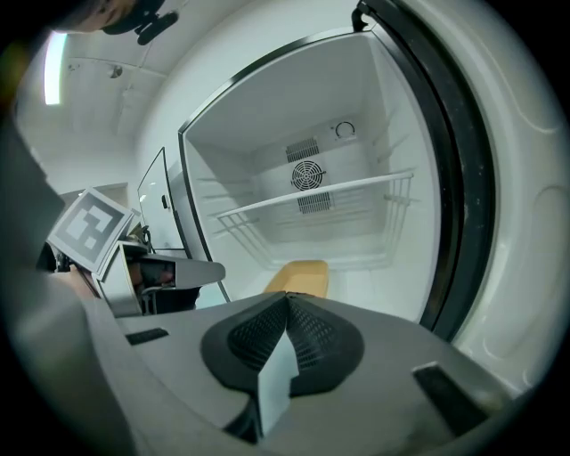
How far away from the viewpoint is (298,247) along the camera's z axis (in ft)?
1.341

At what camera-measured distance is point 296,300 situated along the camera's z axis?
93 mm

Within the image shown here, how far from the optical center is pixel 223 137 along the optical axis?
0.873 feet

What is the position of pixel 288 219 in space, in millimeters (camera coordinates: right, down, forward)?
(9, -21, 399)

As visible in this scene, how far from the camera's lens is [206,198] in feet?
0.857

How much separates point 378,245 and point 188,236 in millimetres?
1421

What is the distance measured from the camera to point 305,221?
38.0 centimetres

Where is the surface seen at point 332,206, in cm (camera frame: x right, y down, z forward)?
(12.4, -5.4, 33.8)

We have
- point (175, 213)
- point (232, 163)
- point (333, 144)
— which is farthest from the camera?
point (175, 213)

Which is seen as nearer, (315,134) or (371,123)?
(371,123)

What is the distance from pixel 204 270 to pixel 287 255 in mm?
313

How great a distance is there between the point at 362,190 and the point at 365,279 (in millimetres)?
210

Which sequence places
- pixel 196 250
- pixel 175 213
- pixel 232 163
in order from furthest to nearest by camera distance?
pixel 196 250 → pixel 175 213 → pixel 232 163

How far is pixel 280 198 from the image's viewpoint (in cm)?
20.3

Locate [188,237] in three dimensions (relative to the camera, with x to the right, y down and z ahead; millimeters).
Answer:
(-919, 101, 1116)

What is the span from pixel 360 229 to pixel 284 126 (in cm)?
32.2

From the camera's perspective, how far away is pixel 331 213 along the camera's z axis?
34.4cm

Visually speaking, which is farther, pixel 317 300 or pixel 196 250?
pixel 196 250

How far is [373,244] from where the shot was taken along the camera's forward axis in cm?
31.5

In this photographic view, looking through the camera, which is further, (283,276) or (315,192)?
(283,276)

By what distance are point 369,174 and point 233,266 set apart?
1.289ft

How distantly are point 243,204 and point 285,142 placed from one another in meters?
0.208

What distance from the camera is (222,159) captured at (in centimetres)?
30.2
